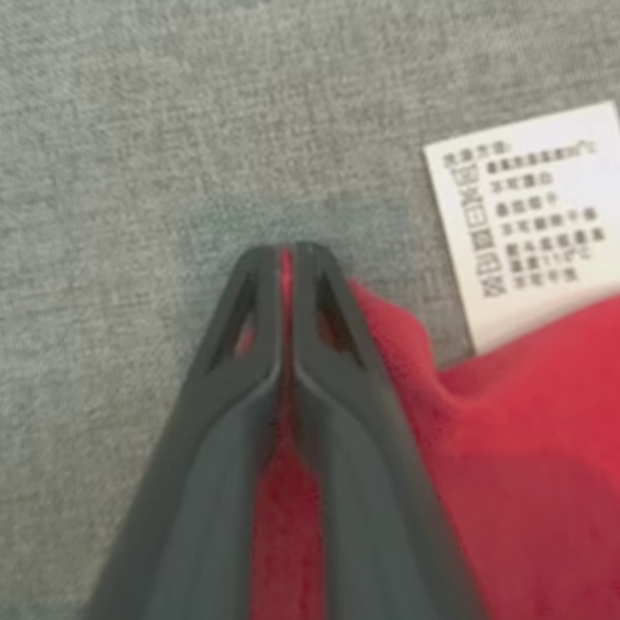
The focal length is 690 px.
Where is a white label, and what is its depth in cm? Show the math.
Location: (532, 181)
Endpoints: (517, 122), (567, 312)
Apparent size = sqrt((567 - 517)^2 + (312 - 122)^2) = 196 px
True size ≈ 2.6 cm
Distance = focal length * true size / apparent size = 690 * 2.6 / 196 = 9.2 cm
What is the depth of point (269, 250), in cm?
9.2
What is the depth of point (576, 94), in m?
0.09
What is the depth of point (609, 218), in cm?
9.0
